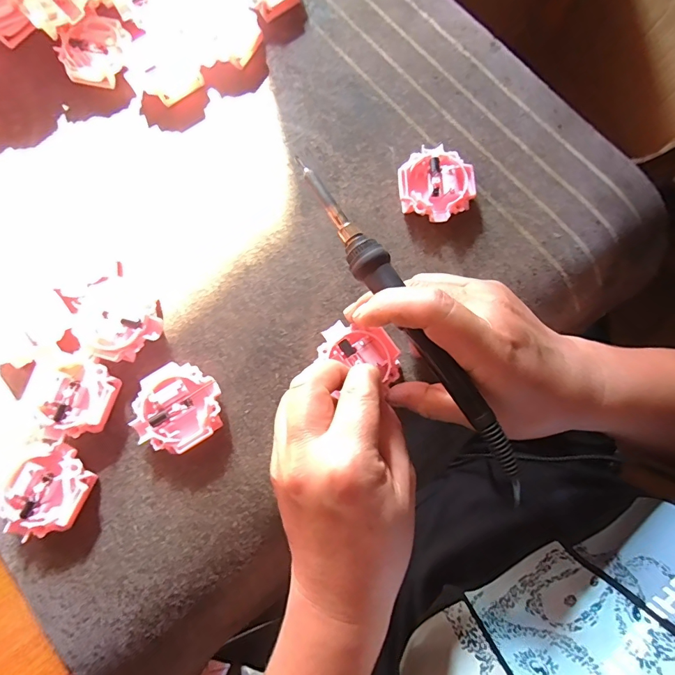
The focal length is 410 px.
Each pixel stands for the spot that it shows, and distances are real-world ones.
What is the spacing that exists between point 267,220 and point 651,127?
28.78 inches

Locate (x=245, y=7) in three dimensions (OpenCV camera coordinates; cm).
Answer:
(-7.1, -25.7, 31.6)

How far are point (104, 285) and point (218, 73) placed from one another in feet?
0.60

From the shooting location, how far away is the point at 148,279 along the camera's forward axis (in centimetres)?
27.9

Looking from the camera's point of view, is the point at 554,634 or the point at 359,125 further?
the point at 359,125

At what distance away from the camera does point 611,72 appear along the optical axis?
2.190 ft

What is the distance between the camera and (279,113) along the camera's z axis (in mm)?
310

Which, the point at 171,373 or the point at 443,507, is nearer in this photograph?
the point at 171,373

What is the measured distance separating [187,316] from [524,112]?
0.960ft

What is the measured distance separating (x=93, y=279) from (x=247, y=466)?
0.536 ft

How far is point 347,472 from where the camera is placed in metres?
0.19

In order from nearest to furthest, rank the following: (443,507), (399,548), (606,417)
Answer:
(399,548) → (606,417) → (443,507)

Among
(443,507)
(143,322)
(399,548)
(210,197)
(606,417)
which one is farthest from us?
(443,507)

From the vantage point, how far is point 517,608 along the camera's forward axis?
0.27 meters

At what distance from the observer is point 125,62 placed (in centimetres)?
30.8

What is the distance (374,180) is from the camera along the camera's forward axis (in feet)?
0.99

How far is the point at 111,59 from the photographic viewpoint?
30.7 centimetres

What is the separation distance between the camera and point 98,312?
0.878 feet

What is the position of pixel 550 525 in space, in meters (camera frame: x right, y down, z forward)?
(0.159, 0.141, 0.304)

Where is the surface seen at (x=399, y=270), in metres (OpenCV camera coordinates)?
(0.043, -0.047, 0.286)

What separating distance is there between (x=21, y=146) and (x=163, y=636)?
35.9 cm

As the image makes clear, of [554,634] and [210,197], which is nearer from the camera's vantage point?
[554,634]

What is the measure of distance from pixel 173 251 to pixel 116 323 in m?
0.06
